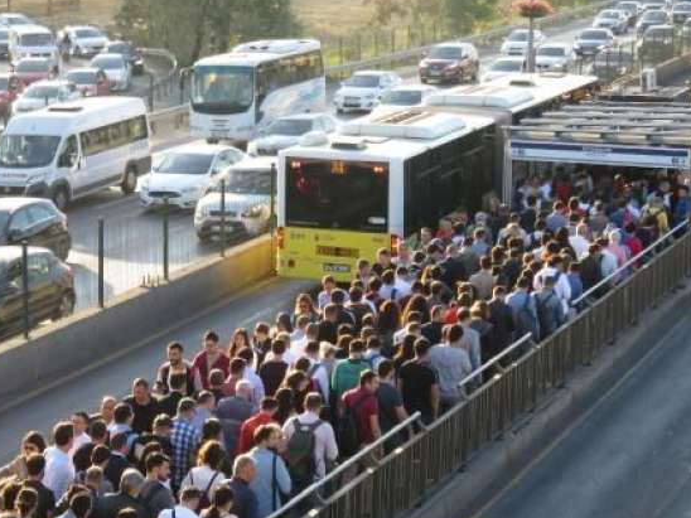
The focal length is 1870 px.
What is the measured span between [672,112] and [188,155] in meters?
10.5

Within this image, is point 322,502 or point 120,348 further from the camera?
point 120,348

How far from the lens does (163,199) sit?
36.0 meters

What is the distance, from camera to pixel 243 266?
29.2m

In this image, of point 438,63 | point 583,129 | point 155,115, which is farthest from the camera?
point 438,63

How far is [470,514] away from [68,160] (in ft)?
69.2

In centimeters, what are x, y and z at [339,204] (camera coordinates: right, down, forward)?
(-8, -79, 2733)

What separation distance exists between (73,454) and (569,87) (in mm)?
24275

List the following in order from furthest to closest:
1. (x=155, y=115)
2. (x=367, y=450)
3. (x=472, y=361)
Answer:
(x=155, y=115) > (x=472, y=361) > (x=367, y=450)

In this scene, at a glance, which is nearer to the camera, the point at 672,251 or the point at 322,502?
the point at 322,502

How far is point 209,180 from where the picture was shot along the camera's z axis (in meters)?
36.3

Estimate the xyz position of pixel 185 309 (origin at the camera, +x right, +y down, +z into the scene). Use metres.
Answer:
(-2.34, 0.74, 27.30)

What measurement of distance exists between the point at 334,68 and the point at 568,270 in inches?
1804

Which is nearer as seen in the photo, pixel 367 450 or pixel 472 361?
pixel 367 450

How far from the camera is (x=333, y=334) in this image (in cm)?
1915

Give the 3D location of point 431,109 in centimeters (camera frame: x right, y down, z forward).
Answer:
(148, -257, 3206)

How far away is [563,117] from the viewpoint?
31594 mm

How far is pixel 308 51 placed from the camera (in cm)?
5154

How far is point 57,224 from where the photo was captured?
30.6 metres

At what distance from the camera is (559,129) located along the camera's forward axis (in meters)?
29.6

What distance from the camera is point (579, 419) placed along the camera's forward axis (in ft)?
70.5

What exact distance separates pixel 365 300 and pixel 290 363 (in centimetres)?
294

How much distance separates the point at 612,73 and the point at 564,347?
43.4 m
